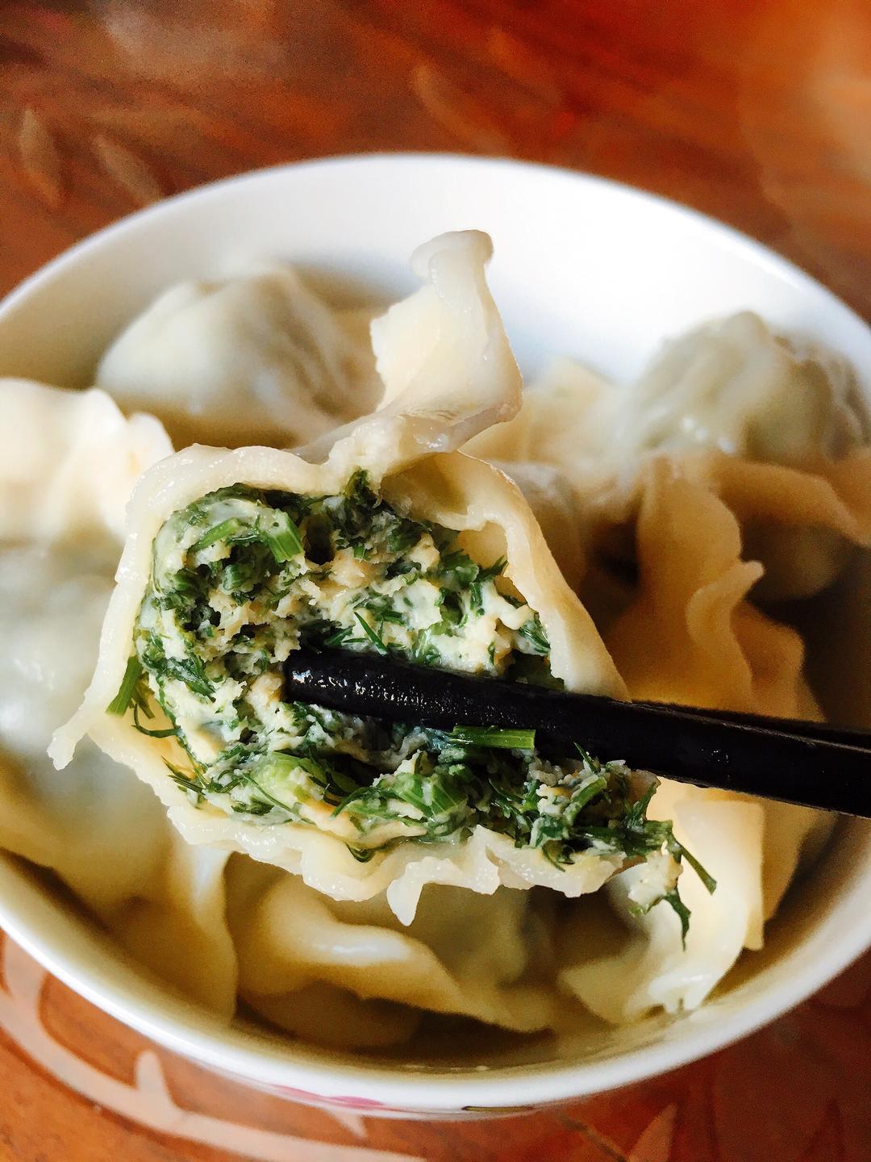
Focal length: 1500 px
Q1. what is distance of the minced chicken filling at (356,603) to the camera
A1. 13.8 centimetres.

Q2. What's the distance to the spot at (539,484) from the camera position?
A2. 17.7 centimetres.

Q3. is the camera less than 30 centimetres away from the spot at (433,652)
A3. Yes.

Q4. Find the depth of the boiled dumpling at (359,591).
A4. 13.7 centimetres.

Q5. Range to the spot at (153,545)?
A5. 13.6 centimetres.

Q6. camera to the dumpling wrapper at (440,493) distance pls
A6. 13.8 centimetres.

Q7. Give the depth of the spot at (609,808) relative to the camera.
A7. 13.3 centimetres.

